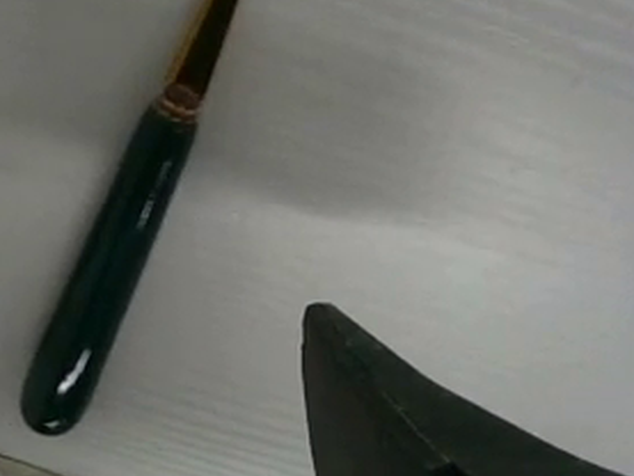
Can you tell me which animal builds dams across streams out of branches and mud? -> Beavers build dams from branches and mud.
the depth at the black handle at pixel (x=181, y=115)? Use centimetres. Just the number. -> 16.0
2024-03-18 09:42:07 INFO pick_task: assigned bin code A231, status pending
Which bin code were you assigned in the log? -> A231
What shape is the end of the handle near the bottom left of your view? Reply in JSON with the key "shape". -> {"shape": "rounded"}
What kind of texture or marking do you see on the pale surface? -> Faint, fine streaks
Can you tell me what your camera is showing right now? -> I see a utensil or tool with a glossy dark green handle and a gold-coloured metal shaft lying on a pale surface, with a dark finger of my gripper at the lower edge.
